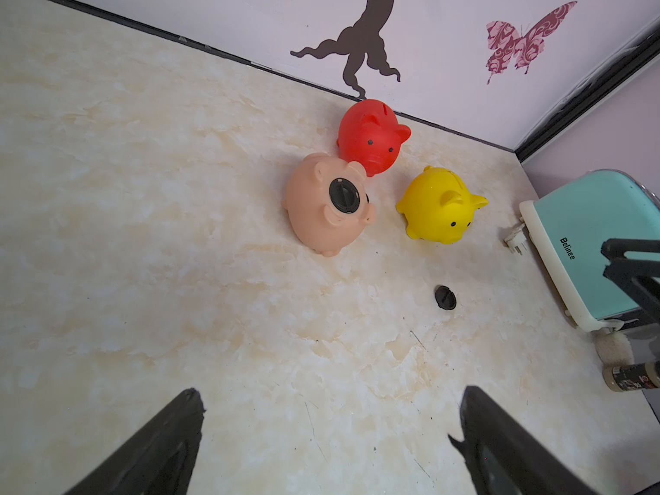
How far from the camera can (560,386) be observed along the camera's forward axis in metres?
0.484

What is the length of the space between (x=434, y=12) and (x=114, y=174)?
0.621 m

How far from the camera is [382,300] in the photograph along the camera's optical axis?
419 mm

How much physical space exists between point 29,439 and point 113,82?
15.79 inches

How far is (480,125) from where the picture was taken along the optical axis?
0.810m

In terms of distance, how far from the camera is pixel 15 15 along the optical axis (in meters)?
0.383

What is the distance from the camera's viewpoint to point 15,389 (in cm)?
23.7

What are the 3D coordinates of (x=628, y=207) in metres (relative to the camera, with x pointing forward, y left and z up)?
(0.514, -0.528, 0.066)

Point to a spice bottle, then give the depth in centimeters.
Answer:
(646, 376), 49.1 centimeters

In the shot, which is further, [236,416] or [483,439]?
[236,416]

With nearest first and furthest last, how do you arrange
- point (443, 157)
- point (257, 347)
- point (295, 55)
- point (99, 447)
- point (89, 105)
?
point (99, 447)
point (257, 347)
point (89, 105)
point (295, 55)
point (443, 157)

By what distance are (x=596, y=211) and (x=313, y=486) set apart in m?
0.652

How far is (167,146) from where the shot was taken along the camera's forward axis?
390 mm

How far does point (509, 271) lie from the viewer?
570 millimetres

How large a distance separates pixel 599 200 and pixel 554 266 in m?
0.138

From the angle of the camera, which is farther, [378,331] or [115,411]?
[378,331]

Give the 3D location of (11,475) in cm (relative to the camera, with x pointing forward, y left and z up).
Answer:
(21.8, 23.7, -15.9)

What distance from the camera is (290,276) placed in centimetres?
37.8
